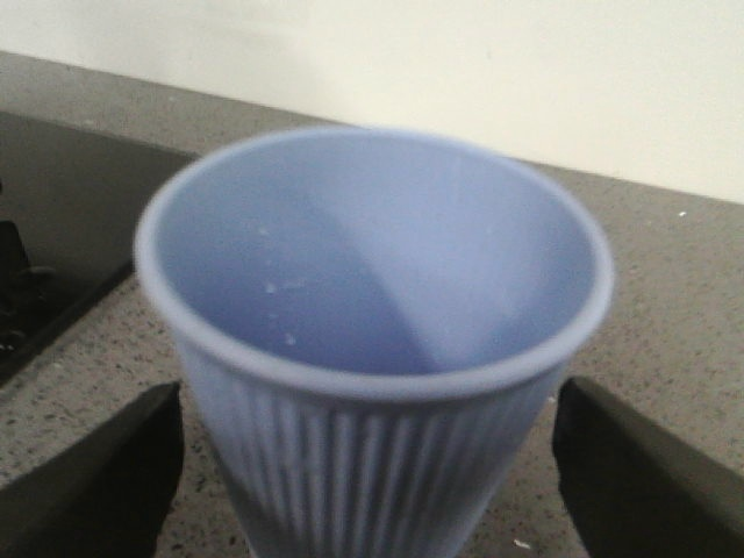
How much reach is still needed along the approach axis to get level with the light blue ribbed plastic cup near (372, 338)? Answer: 1.2 in
